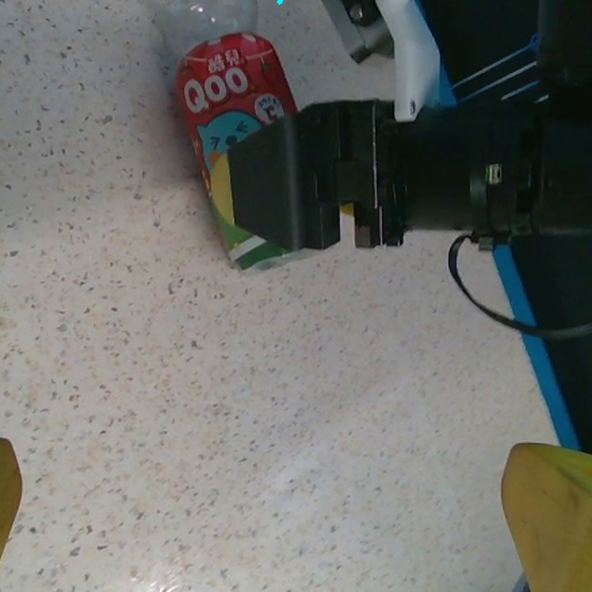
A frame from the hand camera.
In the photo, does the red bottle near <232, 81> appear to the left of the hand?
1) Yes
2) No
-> 1)
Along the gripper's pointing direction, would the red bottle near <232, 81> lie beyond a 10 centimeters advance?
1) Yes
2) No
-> 1)
